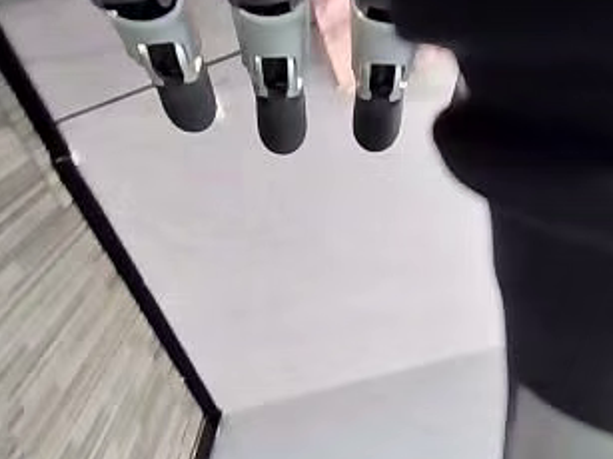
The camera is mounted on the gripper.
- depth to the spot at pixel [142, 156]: 129.8 cm.
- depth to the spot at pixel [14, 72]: 124.4 cm.
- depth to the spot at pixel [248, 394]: 152.5 cm.
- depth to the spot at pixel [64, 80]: 124.6 cm.
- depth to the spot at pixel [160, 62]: 14.7 cm.
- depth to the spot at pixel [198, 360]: 149.6 cm.
